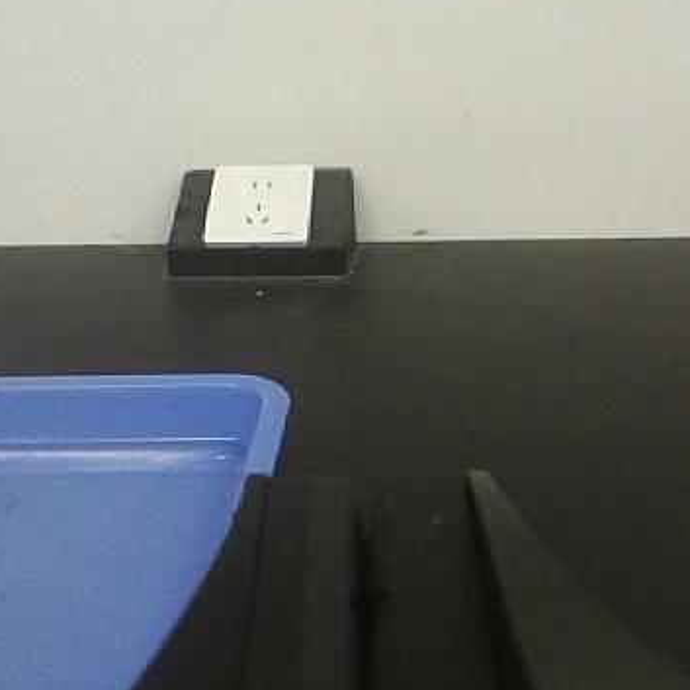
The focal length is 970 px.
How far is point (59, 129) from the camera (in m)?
0.849
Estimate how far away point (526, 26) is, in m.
0.791
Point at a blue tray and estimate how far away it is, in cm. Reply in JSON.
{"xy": [59, 507], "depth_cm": 46.9}
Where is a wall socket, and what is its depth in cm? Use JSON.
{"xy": [258, 204], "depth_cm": 80.2}
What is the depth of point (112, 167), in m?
0.857
